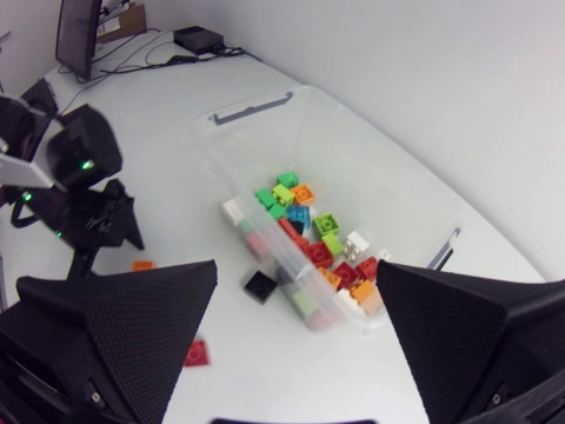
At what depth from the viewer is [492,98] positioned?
0.347 m

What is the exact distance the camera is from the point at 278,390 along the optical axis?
10.77 inches

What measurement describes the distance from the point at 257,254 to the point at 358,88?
478mm

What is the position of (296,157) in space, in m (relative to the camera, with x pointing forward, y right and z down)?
(0.421, 0.021, -0.087)

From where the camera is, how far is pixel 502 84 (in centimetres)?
31.7

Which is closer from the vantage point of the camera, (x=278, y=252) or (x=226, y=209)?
(x=278, y=252)

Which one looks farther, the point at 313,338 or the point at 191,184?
the point at 191,184

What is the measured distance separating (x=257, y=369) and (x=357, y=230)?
0.236 meters

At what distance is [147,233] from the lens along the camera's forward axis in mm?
385

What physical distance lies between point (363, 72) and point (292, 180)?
34.8 cm

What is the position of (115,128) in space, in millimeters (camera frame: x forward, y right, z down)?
(532, -405, -192)

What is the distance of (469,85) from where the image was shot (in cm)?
37.3

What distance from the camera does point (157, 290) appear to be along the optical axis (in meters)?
0.064

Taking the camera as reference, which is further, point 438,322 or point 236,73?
point 236,73

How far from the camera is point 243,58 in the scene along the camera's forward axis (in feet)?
2.638

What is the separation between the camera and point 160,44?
2.944 feet

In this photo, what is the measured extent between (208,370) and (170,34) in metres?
1.316
